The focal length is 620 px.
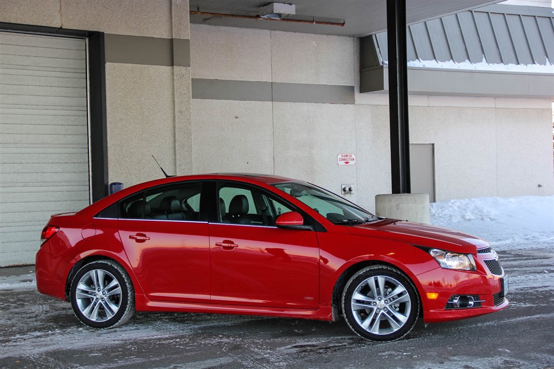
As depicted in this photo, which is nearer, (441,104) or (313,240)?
(313,240)

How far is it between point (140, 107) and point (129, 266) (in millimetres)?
5840

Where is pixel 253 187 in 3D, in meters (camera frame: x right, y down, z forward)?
(-0.25, 0.03, 6.50)

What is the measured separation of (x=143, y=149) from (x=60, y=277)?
5.25 metres

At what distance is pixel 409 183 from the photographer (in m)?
12.8

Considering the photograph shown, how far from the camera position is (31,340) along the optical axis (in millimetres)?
6234

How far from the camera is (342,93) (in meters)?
18.3

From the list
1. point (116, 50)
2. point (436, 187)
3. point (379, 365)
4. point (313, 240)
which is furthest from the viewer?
point (436, 187)

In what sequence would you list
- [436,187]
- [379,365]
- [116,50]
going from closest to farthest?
[379,365] → [116,50] → [436,187]

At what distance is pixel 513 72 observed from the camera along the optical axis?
1970 centimetres

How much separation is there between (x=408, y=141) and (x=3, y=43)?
7963 millimetres

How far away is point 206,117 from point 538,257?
8.94m

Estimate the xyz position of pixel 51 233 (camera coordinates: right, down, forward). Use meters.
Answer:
(-2.52, 0.54, 6.97)

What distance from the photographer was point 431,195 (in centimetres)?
1986

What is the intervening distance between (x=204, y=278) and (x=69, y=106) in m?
7.04

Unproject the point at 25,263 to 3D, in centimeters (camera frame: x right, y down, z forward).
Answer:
(-474, 148, 1177)

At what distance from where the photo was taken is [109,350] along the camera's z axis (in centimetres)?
577

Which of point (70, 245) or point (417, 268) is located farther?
point (70, 245)

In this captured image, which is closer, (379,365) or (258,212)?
(379,365)

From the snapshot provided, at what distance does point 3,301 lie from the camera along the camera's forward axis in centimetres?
839

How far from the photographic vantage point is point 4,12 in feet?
35.6

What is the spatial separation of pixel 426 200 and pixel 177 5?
618cm

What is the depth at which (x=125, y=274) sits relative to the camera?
21.6 ft
